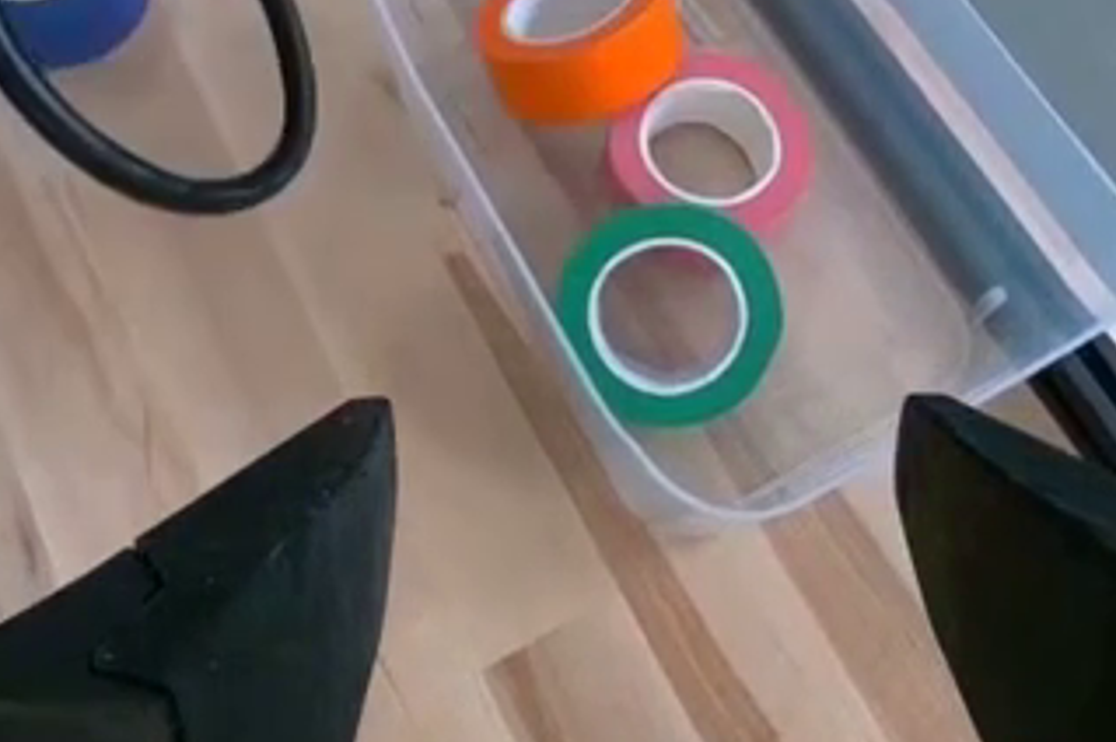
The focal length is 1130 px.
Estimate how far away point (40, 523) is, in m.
0.311
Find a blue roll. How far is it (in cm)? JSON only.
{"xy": [71, 19], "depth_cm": 35.4}
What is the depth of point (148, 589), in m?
0.068
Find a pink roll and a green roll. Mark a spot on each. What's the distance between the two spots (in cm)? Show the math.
Pink roll: pixel (725, 92), depth: about 34.7 cm
Green roll: pixel (655, 400), depth: about 30.6 cm
Offset in the image plane: about 9.2 cm
Depth offset = 34.7 - 30.6 = 4.1 cm
Straight-line distance = sqrt(offset in the image plane^2 + depth offset^2) = sqrt(9.2^2 + 4.1^2) = 10.1 cm
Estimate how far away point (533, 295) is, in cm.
28.8
